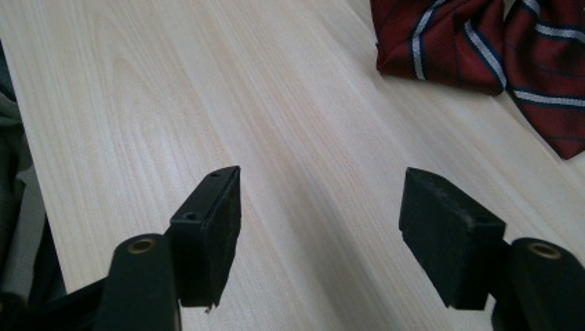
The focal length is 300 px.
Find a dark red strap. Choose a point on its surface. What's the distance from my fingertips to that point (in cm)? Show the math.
Where the fingertips would meet: pixel (315, 188), depth ≈ 11.2 cm
Dark red strap: pixel (425, 53), depth ≈ 15.1 cm
Forward = object depth - fingertip depth = 15.1 - 11.2 = 3.9 cm
Right of the fingertips ≈ 5.9 cm
Down from the fingertips ≈ -6.6 cm
Distance = sqrt(forward^2 + right^2 + down^2) = sqrt(3.9^2 + 5.9^2 + (-6.6)^2) = 9.7 cm
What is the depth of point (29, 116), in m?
0.186
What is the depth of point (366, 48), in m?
0.176
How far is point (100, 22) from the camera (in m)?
0.202
